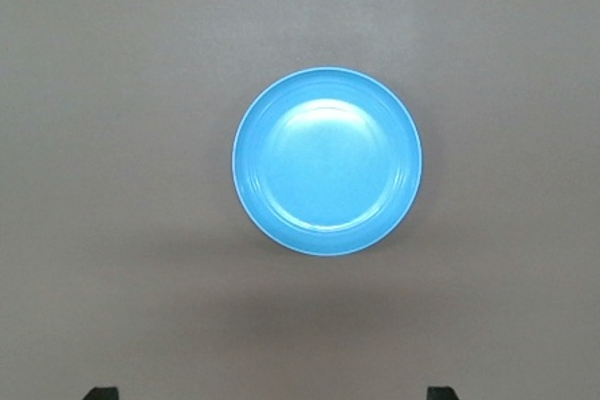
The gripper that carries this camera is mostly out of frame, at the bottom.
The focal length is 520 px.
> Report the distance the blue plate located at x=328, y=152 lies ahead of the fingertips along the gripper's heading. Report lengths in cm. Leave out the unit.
40.4
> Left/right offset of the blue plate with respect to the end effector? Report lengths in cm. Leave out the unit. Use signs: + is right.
+3.2
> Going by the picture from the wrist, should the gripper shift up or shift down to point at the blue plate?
up
